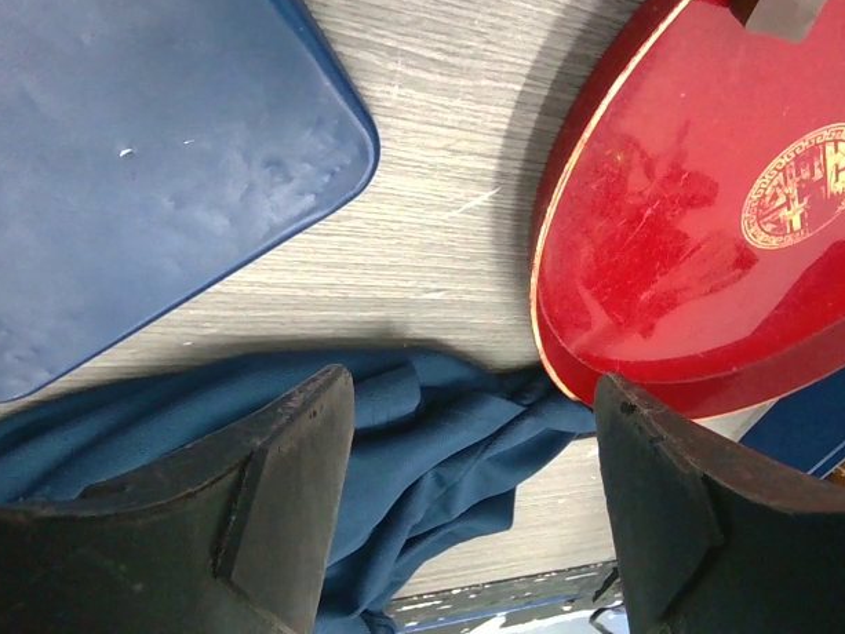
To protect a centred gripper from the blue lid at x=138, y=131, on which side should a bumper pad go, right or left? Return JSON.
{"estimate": "left"}
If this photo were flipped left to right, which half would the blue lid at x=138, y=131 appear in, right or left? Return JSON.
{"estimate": "right"}
